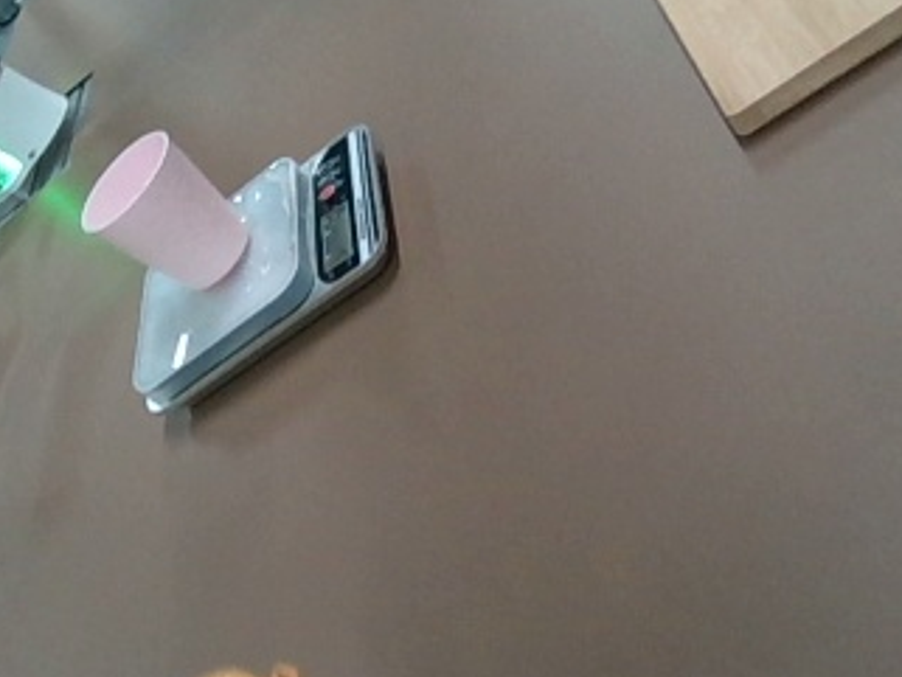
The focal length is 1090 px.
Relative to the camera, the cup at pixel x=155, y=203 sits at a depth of 65cm.
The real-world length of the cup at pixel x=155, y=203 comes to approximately 10cm.
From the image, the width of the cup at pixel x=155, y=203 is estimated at 7cm.
